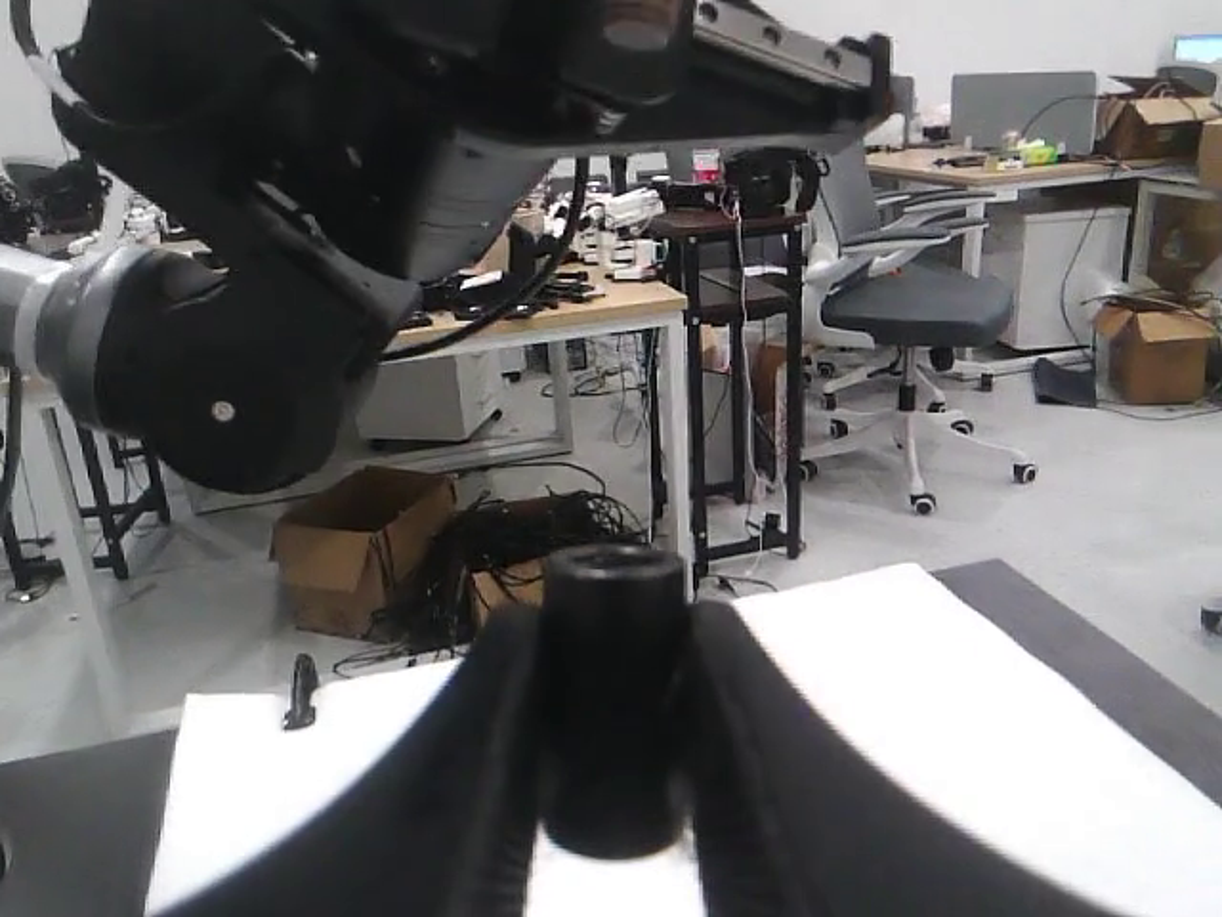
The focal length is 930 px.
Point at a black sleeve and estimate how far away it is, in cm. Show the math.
Pixel: (611, 767)
Opposite edges: (605, 859), (617, 546)
Size in the image = √((617 − 605)² + (859 − 546)²) = 313 px
Real size ≈ 3.4 cm
Depth = focal length × real size / size in the image = 930 × 3.4 / 313 = 10.1 cm
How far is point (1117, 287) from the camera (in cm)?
348.3
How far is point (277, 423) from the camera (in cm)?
26.0
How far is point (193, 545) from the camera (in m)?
2.58
